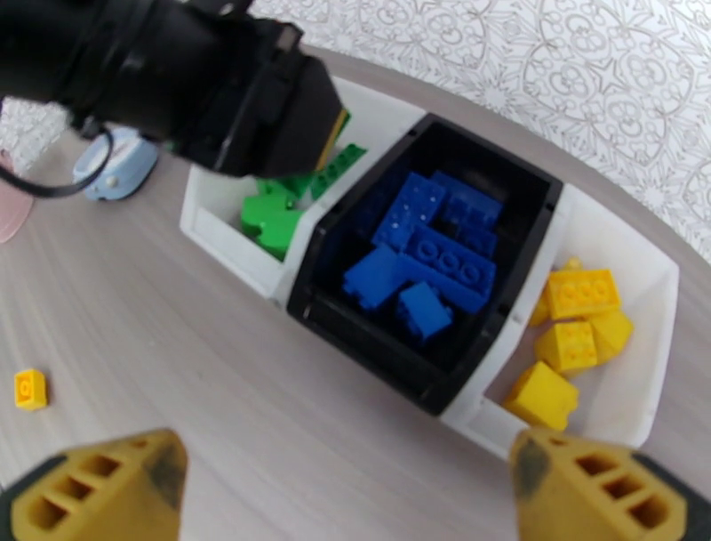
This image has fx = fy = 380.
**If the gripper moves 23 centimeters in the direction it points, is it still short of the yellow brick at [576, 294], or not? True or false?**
False

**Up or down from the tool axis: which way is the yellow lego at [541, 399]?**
Down

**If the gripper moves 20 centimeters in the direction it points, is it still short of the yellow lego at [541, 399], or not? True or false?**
False

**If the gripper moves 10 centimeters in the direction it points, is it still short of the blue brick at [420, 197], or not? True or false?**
True

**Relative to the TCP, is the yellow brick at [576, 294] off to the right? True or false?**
True

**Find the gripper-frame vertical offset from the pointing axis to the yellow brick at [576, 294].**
Down 3.3 centimeters

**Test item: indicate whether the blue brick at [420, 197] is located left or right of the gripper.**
Right

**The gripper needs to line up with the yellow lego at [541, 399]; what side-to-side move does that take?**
Right 11.8 centimeters

